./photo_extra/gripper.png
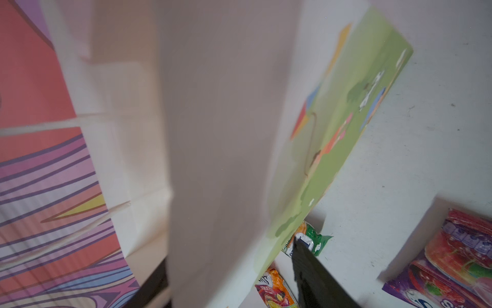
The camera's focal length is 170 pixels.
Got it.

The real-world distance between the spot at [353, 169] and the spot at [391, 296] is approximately 201 mm.
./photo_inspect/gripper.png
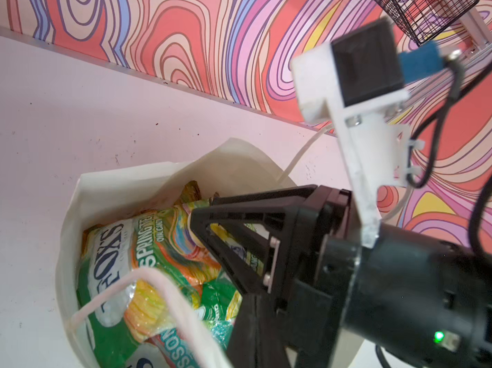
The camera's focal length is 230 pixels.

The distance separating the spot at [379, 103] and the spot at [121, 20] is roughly 540 mm.
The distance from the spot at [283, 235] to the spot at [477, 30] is 840 mm.
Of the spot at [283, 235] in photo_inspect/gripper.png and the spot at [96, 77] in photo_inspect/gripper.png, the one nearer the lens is the spot at [283, 235] in photo_inspect/gripper.png.
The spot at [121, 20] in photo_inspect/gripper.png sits 455 mm from the camera.
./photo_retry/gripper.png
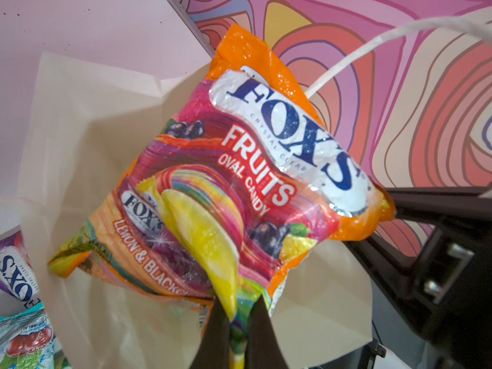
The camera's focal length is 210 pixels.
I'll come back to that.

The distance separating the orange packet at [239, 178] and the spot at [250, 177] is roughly 5 mm.
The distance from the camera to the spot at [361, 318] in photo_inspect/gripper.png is 109 mm.
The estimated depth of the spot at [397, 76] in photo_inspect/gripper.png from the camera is 95 mm.
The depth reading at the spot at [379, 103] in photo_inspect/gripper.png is 99 mm.
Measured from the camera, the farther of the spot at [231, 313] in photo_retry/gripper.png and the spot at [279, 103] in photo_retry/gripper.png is the spot at [279, 103] in photo_retry/gripper.png.
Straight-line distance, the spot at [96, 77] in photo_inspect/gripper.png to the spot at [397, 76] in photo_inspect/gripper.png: 540 mm.
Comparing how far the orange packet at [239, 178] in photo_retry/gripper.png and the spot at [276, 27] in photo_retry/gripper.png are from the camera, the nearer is the orange packet at [239, 178] in photo_retry/gripper.png.
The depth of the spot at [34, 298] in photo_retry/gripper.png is 226 mm.
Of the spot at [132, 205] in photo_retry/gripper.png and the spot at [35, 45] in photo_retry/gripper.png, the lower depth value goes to the spot at [132, 205] in photo_retry/gripper.png.
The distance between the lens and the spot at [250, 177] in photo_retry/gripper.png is 86 mm.
